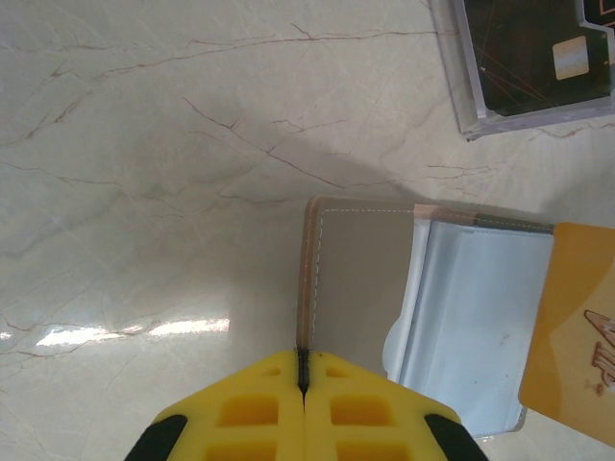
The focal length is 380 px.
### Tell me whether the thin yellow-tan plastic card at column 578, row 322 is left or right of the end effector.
right

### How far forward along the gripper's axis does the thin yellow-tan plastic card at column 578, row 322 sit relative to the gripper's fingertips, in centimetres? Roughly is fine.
5

